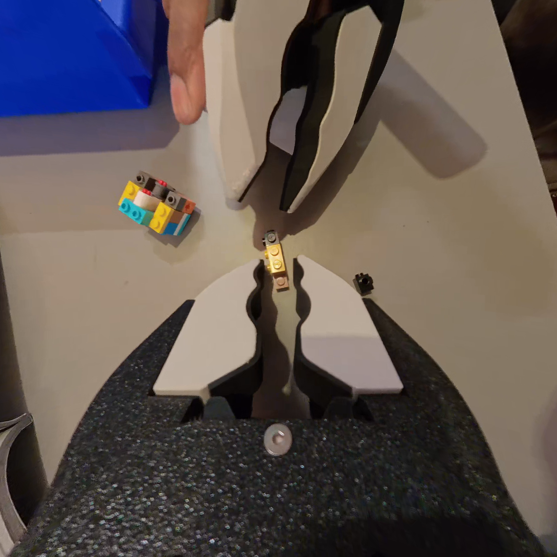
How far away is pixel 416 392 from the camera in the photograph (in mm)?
62

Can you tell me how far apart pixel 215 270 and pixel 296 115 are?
12.1cm

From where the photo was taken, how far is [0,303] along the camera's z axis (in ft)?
0.51

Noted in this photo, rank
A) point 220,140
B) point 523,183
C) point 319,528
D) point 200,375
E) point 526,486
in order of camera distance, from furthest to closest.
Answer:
point 523,183, point 526,486, point 220,140, point 200,375, point 319,528

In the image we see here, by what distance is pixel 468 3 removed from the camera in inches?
6.73

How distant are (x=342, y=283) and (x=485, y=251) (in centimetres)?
10.8

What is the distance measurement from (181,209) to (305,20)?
10.3 cm

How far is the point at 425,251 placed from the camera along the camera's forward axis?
5.75 inches

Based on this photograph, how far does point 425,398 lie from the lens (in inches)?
2.40

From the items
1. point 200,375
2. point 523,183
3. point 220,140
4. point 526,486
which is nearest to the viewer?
point 200,375

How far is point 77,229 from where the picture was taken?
0.16 m

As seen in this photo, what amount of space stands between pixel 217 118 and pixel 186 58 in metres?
0.02

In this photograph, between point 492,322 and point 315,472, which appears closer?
point 315,472

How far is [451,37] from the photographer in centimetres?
16.8

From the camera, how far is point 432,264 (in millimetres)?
145

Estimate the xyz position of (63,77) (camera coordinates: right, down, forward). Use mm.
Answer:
(-132, -123, 146)

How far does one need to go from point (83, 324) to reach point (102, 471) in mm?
134

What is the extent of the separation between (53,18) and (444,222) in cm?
23.2

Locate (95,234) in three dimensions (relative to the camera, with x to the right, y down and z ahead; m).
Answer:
(-0.123, -0.030, 0.160)

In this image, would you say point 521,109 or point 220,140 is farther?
point 521,109

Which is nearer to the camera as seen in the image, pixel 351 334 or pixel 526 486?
pixel 351 334

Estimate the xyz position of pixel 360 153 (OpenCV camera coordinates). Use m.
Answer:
(0.055, -0.084, 0.159)

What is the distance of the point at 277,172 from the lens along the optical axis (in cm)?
16.0
